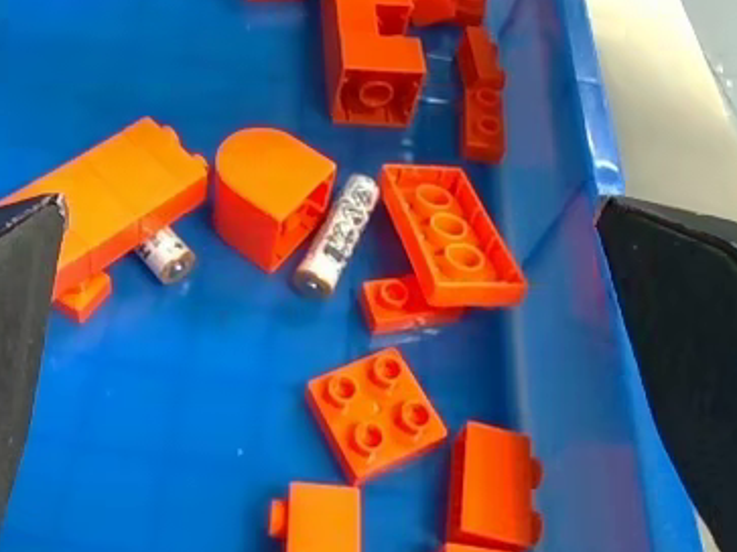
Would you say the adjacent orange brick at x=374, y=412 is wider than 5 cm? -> no
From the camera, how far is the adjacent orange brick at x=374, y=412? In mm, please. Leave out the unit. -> 218
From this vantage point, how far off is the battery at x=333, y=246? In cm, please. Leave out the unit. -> 24.6
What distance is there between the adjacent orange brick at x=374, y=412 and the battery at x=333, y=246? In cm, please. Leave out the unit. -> 5.2
